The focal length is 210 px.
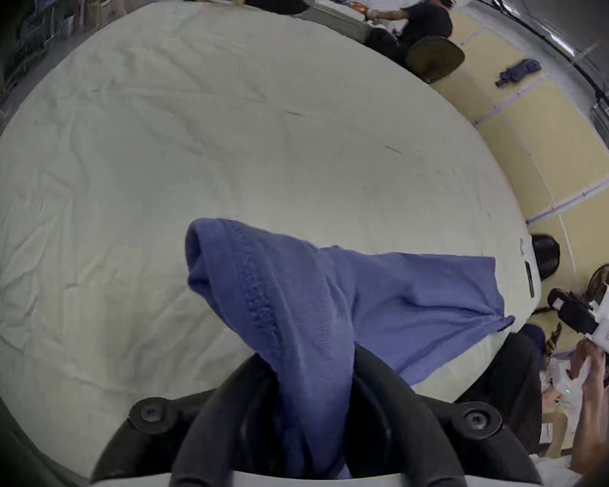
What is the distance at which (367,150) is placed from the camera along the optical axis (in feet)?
1.009

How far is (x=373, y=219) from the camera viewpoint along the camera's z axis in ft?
0.863

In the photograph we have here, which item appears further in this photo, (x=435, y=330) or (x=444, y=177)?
(x=444, y=177)

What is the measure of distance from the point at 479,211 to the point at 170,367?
2.241 ft

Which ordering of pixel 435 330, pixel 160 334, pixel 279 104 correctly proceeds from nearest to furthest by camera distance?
pixel 160 334 → pixel 435 330 → pixel 279 104

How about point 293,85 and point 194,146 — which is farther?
point 293,85

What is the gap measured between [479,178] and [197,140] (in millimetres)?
800

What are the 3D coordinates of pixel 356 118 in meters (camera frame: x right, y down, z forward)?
(0.090, -0.225, 0.330)

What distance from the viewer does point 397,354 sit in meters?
0.183

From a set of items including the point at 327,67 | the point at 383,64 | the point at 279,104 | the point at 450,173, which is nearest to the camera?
the point at 279,104

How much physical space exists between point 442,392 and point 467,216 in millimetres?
379

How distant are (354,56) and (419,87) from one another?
0.386 metres

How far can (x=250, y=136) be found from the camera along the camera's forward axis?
231 mm

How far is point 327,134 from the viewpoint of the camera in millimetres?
283

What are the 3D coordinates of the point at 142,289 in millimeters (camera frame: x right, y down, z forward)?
(-138, 40, 145)

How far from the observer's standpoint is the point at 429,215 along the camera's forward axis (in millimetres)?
320

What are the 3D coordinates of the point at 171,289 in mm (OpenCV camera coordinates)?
(-112, 39, 155)

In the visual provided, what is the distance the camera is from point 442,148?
46.0 cm

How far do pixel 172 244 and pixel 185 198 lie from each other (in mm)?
46

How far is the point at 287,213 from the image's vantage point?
21.8 centimetres

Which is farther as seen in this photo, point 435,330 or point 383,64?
point 383,64

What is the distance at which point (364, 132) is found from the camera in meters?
0.324

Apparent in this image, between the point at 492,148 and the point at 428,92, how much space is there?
3.485ft
